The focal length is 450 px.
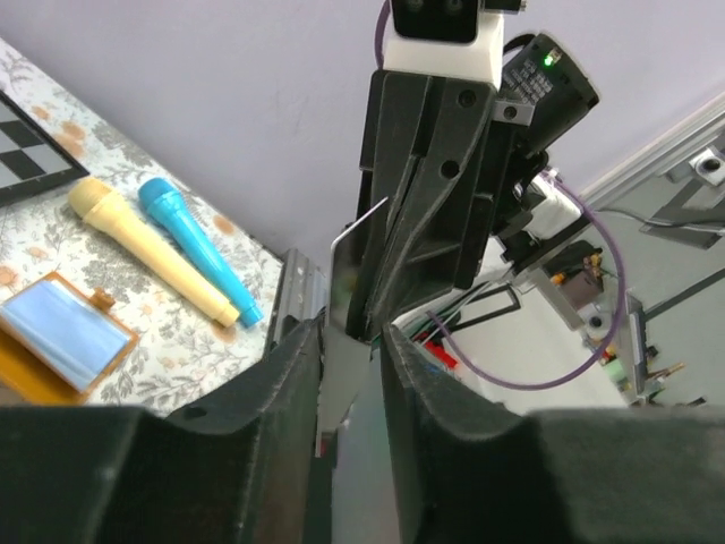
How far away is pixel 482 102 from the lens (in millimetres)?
193

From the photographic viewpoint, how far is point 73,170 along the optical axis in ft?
1.668

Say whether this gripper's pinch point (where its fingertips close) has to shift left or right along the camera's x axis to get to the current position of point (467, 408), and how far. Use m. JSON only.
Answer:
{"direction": "right", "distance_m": 0.021}

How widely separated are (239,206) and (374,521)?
0.546m

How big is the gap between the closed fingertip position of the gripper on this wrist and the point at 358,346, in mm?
24

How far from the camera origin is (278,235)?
83.5 centimetres

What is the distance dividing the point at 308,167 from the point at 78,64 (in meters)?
0.370

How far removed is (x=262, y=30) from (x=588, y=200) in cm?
63.0

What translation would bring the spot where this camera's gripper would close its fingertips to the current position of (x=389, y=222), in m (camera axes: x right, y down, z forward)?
(0.016, -0.040, 0.036)

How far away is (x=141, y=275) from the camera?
52.0 centimetres

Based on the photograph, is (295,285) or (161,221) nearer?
(161,221)

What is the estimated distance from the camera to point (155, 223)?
59.2 cm

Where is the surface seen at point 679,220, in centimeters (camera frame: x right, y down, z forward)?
(58.9, -10.0, 79.4)

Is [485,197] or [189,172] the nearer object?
[485,197]

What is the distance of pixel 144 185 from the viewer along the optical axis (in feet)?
1.902

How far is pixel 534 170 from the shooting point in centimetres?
32.1

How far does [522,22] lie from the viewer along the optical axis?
63.2cm

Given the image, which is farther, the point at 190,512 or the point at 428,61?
the point at 428,61

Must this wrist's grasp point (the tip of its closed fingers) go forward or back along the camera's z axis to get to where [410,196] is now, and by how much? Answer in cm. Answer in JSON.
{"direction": "forward", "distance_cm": 4.1}

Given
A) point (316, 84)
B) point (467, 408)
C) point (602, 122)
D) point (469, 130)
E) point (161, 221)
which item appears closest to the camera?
point (467, 408)

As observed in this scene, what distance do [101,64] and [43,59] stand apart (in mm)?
79

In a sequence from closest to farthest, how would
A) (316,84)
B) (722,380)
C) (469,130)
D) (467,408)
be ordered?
(467,408)
(469,130)
(316,84)
(722,380)

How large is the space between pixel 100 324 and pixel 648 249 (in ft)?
9.369

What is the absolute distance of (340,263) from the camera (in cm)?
14.2

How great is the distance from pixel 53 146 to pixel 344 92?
40.5cm

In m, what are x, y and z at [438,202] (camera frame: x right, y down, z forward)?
(0.036, -0.031, 0.188)

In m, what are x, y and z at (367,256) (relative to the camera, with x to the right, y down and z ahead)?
(0.005, -0.007, 0.161)
